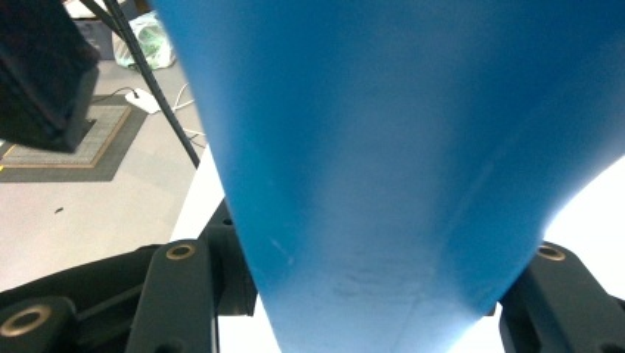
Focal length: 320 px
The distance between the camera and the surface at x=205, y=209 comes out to 0.36 metres.
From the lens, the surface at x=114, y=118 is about 1.51 metres away.
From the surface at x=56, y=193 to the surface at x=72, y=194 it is 0.07 metres.
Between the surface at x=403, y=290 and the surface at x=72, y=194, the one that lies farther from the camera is the surface at x=72, y=194.
